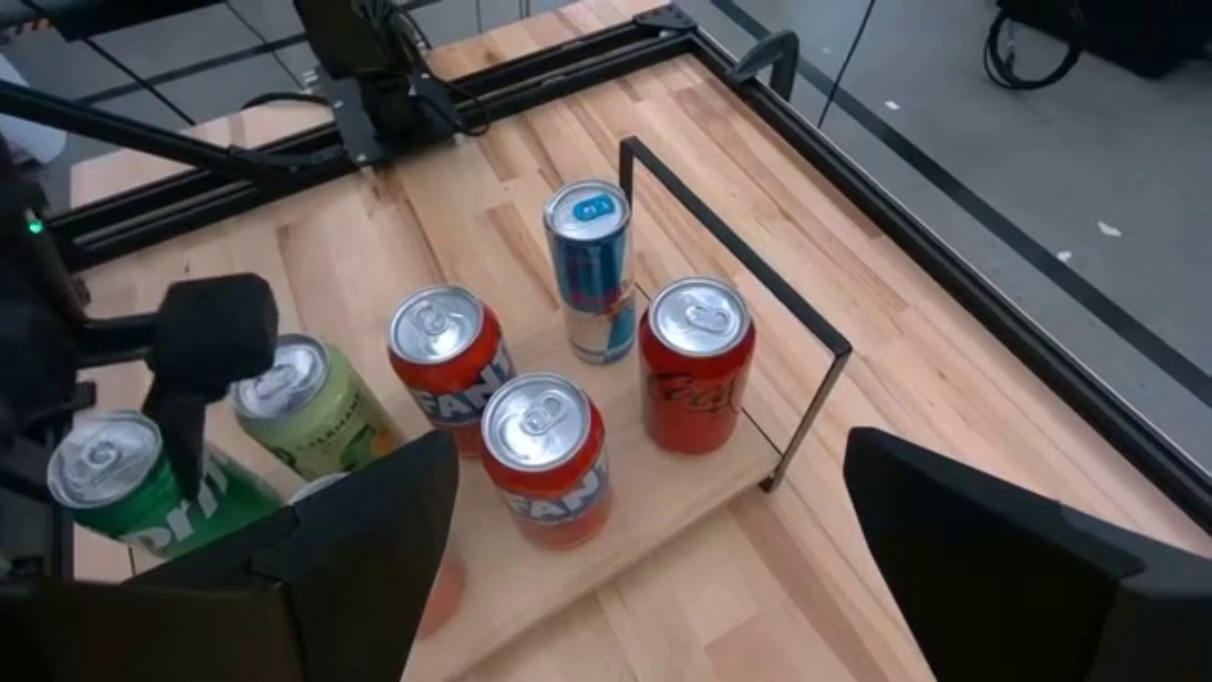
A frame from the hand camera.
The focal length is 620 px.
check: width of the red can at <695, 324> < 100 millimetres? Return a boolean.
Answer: True
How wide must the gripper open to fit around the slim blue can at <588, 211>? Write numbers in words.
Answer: Forty-seven millimetres.
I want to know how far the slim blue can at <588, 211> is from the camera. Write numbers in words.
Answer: Three hundred seventy-one millimetres.
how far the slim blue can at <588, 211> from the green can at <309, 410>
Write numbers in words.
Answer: One hundred ninety-two millimetres.
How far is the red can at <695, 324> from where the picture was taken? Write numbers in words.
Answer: Three hundred thirty-three millimetres.
